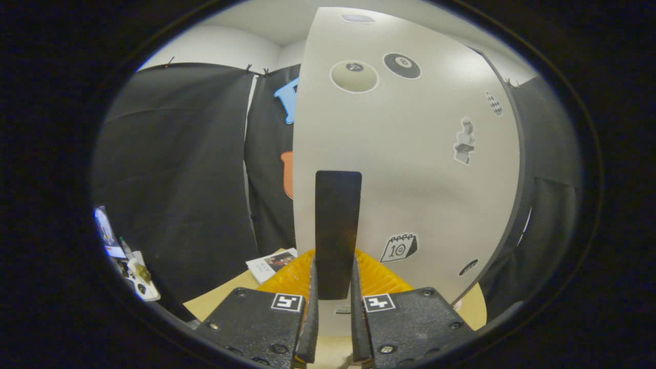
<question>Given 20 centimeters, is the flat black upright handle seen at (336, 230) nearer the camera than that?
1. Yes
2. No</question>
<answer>1. Yes</answer>
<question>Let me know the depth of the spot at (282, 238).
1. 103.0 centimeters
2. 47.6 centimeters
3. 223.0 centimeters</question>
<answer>1. 103.0 centimeters</answer>
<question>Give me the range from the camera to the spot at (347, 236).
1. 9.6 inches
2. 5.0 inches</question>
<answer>2. 5.0 inches</answer>
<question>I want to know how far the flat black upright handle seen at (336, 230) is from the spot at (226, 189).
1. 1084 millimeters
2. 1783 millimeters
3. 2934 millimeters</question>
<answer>1. 1084 millimeters</answer>
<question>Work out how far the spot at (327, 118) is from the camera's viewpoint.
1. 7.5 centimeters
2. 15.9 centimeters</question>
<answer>2. 15.9 centimeters</answer>
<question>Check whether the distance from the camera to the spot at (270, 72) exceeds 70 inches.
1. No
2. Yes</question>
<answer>1. No</answer>
